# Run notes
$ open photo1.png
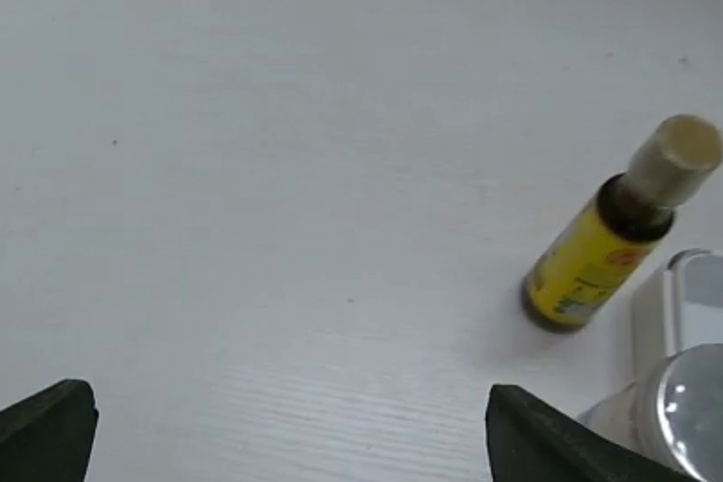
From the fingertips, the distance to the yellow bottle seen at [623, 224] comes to 0.22 m.
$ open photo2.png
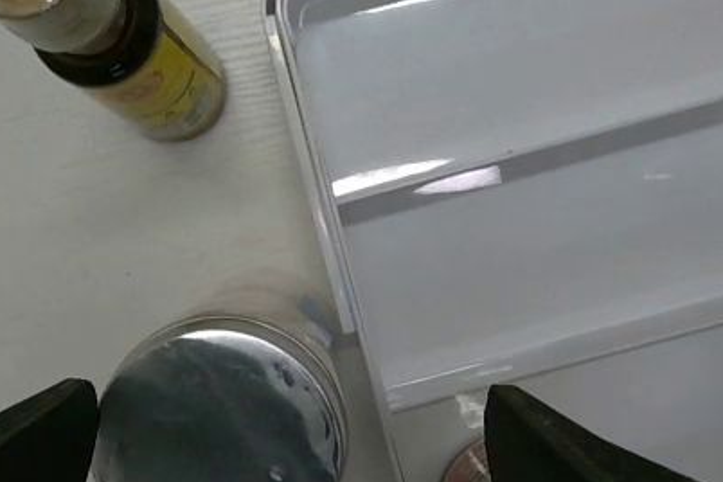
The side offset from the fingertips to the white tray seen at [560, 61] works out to 0.10 m right.
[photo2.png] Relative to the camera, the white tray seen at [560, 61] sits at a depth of 0.28 m.
